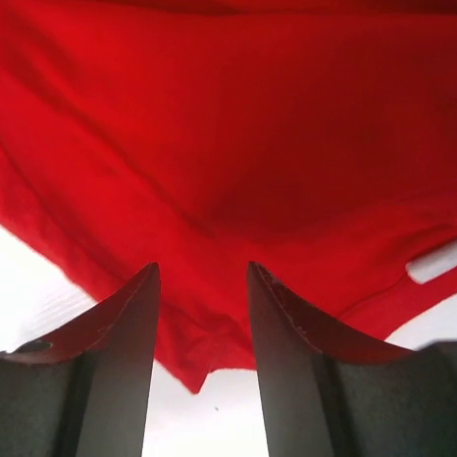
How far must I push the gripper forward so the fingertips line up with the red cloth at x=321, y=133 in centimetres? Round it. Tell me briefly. Something like 3 cm.
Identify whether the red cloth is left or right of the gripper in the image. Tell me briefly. My answer: right.
